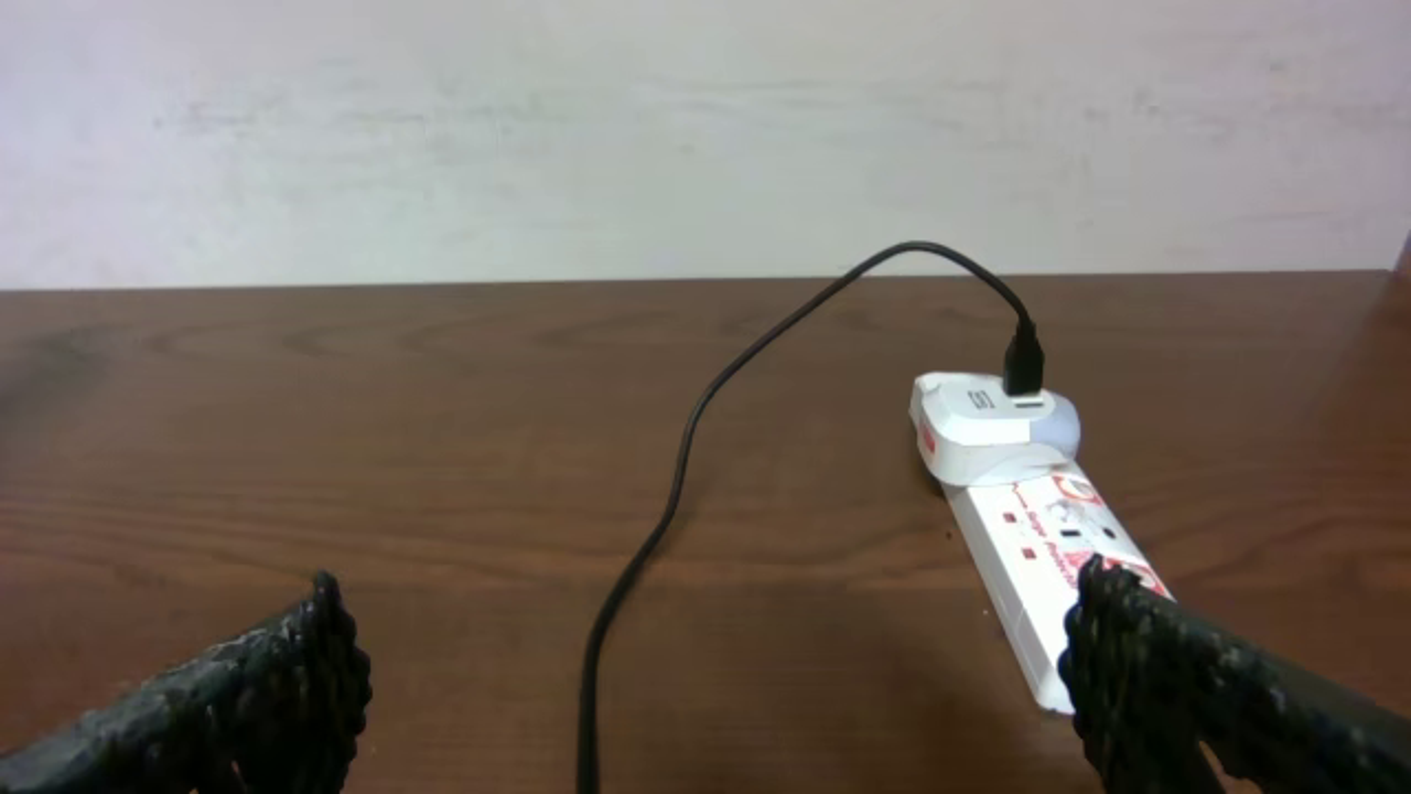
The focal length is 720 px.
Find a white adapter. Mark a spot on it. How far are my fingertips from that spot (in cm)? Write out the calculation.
Where the fingertips would meet: pixel (697, 656), depth ~ 9.5 cm
White adapter: pixel (997, 440), depth ~ 32.2 cm
Ahead = object depth - fingertip depth = 32.2 - 9.5 = 22.7 cm
Right of the fingertips ~ 13.5 cm
Down from the fingertips ~ -1.4 cm
Straight-line distance = sqrt(ahead**2 + right**2 + down**2) = sqrt(22.7**2 + 13.5**2 + (-1.4)**2) = 26.4 cm
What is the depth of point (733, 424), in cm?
42.2
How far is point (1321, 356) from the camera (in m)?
0.466
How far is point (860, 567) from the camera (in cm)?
32.1
